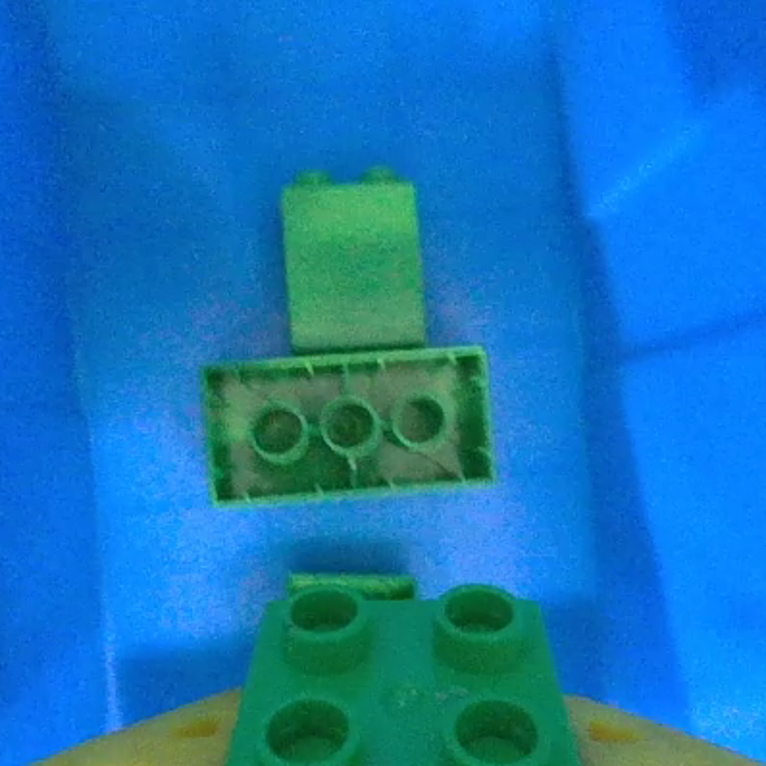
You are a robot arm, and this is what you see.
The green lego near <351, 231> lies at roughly 17 cm from the camera.
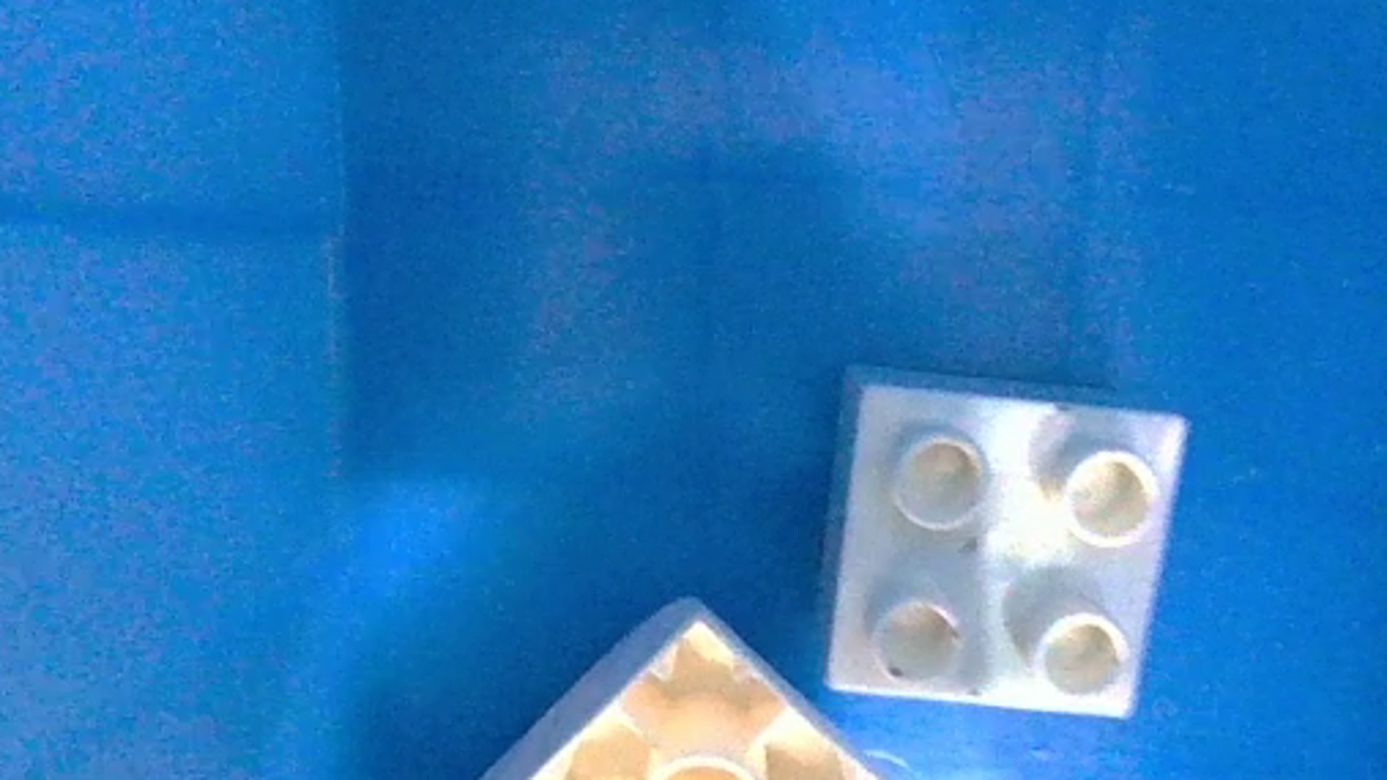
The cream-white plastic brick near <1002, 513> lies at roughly 11 cm from the camera.
